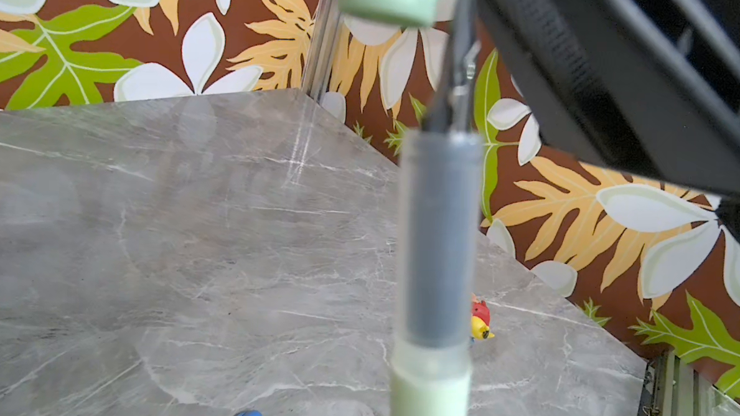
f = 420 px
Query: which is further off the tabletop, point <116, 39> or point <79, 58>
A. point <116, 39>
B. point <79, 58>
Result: A. point <116, 39>
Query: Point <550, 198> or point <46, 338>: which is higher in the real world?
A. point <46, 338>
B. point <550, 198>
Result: B. point <550, 198>
